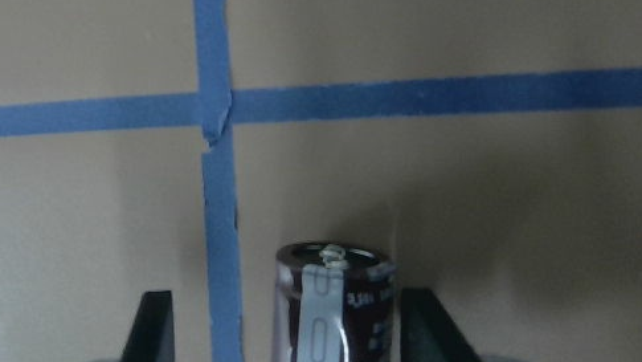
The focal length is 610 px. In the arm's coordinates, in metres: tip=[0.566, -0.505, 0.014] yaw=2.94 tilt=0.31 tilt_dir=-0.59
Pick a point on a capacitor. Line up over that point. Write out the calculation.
Capacitor: at (334, 292)
Where the gripper would land: (284, 321)
Gap right in the picture ~ 0.016 m
Gap up in the picture ~ 0.013 m
Picture right, in the arm's axes = (cos(yaw), sin(yaw)) = (cos(2.94), sin(2.94)) = (-0.980, 0.200)
Picture up, in the arm's axes = (-sin(yaw), cos(yaw)) = (-0.200, -0.980)
Move = gap right * picture right + gap up * picture up = 0.016 * (-0.980, 0.200) + 0.013 * (-0.200, -0.980) = (-0.018, -0.010) m
New position = tip + move = (0.566, -0.505) + (-0.018, -0.010) = (0.548, -0.515) m
Distance to move = sqrt((-0.018)**2 + (-0.010)**2) = 0.021 m
Lined up before the move (within 0.02 m)? 0.021 >= 0.02, so no
